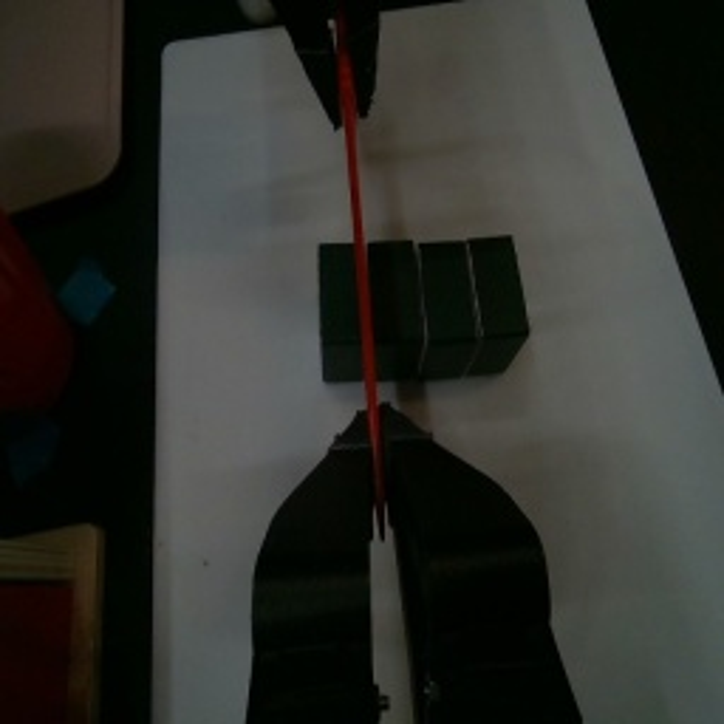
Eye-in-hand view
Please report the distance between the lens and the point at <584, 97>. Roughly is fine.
24 cm
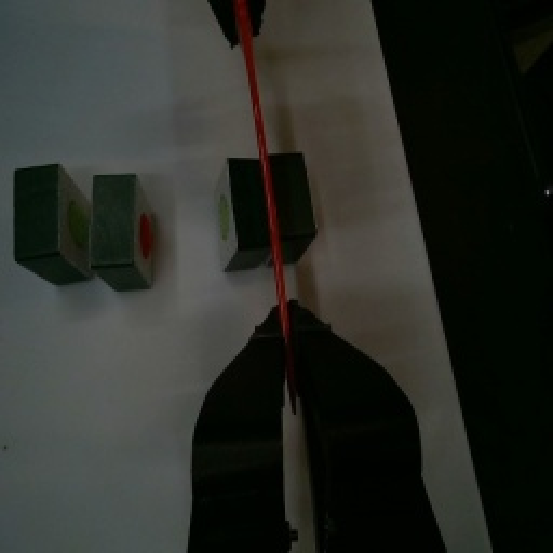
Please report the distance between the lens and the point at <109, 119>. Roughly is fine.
20 cm
